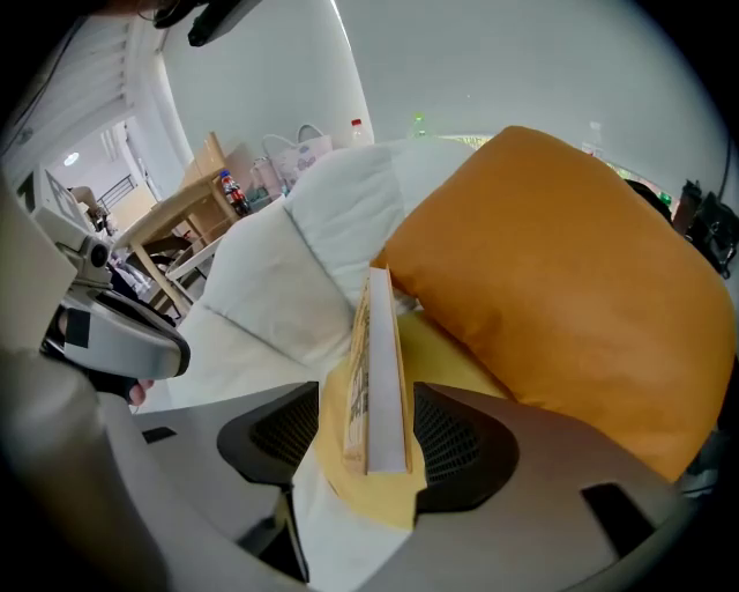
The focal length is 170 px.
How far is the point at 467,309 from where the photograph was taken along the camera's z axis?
0.166m

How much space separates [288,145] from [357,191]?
2.353ft

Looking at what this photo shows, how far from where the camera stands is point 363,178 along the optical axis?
11.27 inches

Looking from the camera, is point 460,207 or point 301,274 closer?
point 460,207

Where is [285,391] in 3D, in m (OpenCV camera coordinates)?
(-0.038, 0.041, 0.070)

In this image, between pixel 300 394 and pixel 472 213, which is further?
pixel 472 213

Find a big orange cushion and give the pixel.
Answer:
[554, 279]

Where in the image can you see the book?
(374, 380)

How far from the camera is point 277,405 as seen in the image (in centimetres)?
5.7

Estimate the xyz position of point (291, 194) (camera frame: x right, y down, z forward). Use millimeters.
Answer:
(-156, -214, 305)

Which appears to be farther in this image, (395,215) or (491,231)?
(395,215)

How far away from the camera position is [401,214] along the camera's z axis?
303 mm

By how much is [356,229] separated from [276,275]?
6.31 inches

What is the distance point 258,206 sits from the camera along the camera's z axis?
0.850 metres

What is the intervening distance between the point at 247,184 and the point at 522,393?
1.709m

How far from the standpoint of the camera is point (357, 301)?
0.343 m

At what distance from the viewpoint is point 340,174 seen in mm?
285

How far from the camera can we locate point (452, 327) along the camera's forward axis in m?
0.199

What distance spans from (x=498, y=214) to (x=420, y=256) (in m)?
0.099
